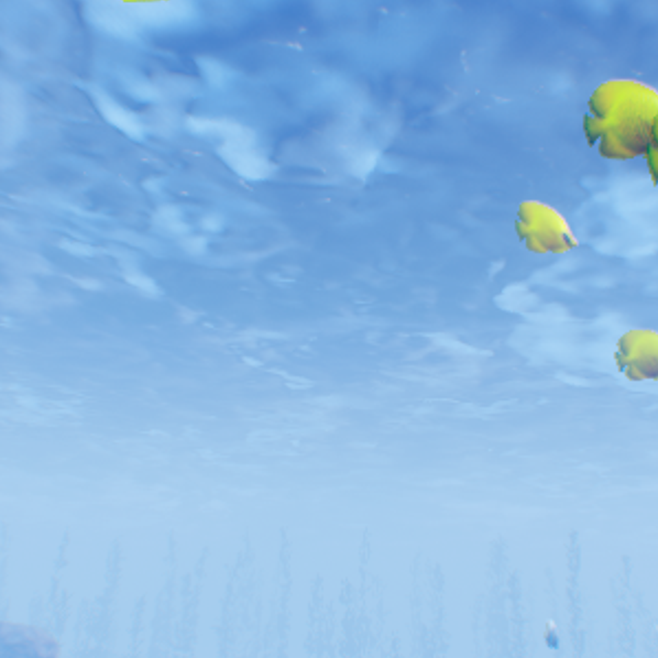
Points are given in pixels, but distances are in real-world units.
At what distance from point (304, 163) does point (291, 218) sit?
229 cm

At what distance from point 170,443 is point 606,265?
94.7ft

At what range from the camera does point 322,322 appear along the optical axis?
23587mm

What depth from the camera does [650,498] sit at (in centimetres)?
5245

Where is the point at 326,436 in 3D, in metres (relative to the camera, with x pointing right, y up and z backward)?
(-0.03, -6.03, -38.10)

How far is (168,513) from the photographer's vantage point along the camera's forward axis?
230 ft

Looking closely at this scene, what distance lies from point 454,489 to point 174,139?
138 ft

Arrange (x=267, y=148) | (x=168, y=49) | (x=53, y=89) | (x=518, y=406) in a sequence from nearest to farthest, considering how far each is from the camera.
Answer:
(x=168, y=49), (x=53, y=89), (x=267, y=148), (x=518, y=406)

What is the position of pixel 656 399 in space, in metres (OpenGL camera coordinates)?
(14.26, -3.14, -29.69)

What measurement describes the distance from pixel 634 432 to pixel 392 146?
26.1m

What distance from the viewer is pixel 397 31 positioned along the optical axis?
39.9ft

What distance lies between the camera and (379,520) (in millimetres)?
69580

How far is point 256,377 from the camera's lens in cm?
2919

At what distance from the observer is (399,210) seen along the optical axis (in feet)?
56.1

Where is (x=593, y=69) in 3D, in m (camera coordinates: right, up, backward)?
(4.69, 4.52, -12.64)

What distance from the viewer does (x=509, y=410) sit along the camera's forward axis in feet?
105

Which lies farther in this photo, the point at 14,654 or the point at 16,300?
the point at 16,300

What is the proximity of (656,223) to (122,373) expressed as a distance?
21051 millimetres

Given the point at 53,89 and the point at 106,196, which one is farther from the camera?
the point at 106,196

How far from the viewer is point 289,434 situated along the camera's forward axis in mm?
37962

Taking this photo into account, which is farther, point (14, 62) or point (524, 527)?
point (524, 527)

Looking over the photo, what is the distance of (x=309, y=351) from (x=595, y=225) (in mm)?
11912

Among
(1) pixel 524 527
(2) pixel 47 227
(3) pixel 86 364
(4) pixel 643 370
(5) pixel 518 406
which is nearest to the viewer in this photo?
(4) pixel 643 370
